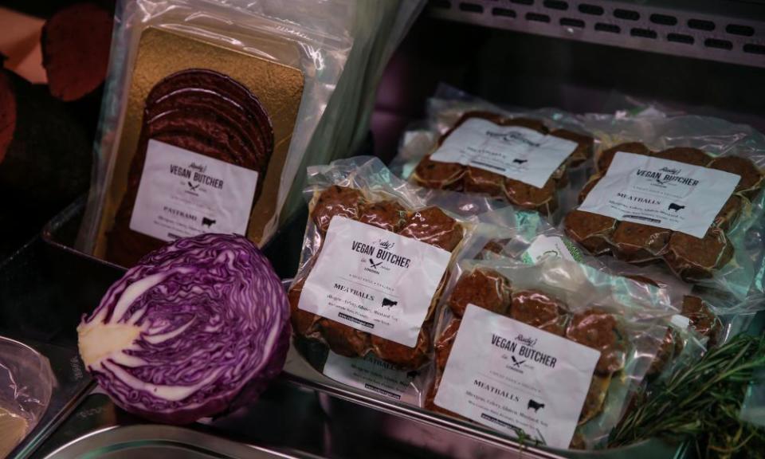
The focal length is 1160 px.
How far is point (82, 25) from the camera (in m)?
1.001
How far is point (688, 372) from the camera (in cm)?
74.1
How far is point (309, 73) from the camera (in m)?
0.906
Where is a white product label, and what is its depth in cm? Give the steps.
Pixel: (516, 378)
Endpoints: (451, 354), (583, 402)
Span in the image = √((583 - 451)² + (402 - 354)²) = 140 px
Actual span ≈ 9.1 cm
Distance = focal length × actual span / span in the image = 1160 × 9.1 / 140 = 75.4 cm
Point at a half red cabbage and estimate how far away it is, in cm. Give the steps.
Pixel: (189, 330)
Endpoints: (96, 379), (280, 282)
Span in the image = √((280 - 96)² + (379 - 282)²) = 208 px
Actual span ≈ 13.4 cm
Distance = focal length × actual span / span in the image = 1160 × 13.4 / 208 = 74.7 cm
